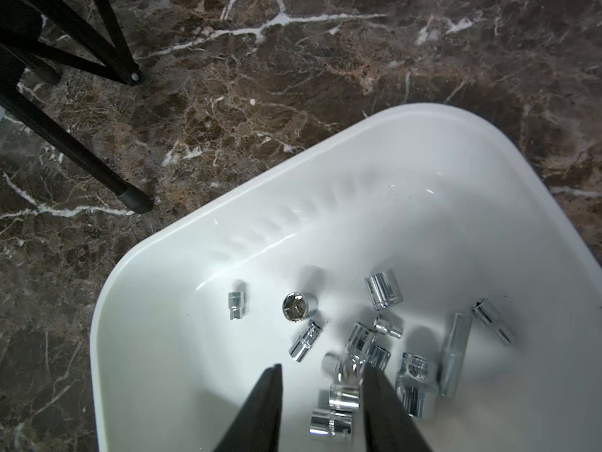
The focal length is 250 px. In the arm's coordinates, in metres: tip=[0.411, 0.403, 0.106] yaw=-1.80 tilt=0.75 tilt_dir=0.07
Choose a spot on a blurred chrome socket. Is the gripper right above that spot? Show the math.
Blurred chrome socket: at (346, 368)
Where the gripper would land: (352, 342)
Error right in the picture ~ -0.003 m
Error up in the picture ~ -0.016 m
Picture right, in the arm's axes = (cos(yaw), sin(yaw)) = (cos(-1.80), sin(-1.80)) = (-0.227, -0.974)
Picture up, in the arm's axes = (-sin(yaw), cos(yaw)) = (0.974, -0.227)
Move = error right * picture right + error up * picture up = -0.003 * (-0.227, -0.974) + (-0.016) * (0.974, -0.227) = (-0.015, 0.007) m
New position = tip + move = (0.411, 0.403) + (-0.015, 0.007) = (0.396, 0.410) m
Length of the move = sqrt((-0.015)**2 + 0.007**2) = 0.017 m
Lined up (within 0.02 m)? 0.017 < 0.02, so yes
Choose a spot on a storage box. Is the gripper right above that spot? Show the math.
Storage box: at (351, 203)
Where the gripper would land: (352, 342)
Error right in the picture ~ 0.004 m
Error up in the picture ~ 0.089 m
Picture right, in the arm's axes = (cos(yaw), sin(yaw)) = (cos(-1.80), sin(-1.80)) = (-0.227, -0.974)
Picture up, in the arm's axes = (-sin(yaw), cos(yaw)) = (0.974, -0.227)
Move = error right * picture right + error up * picture up = 0.004 * (-0.227, -0.974) + 0.089 * (0.974, -0.227) = (0.086, -0.024) m
New position = tip + move = (0.411, 0.403) + (0.086, -0.024) = (0.497, 0.379) m
Length of the move = sqrt(0.086**2 + (-0.024)**2) = 0.089 m
Lined up (within 0.02 m)? 0.089 >= 0.02, so no
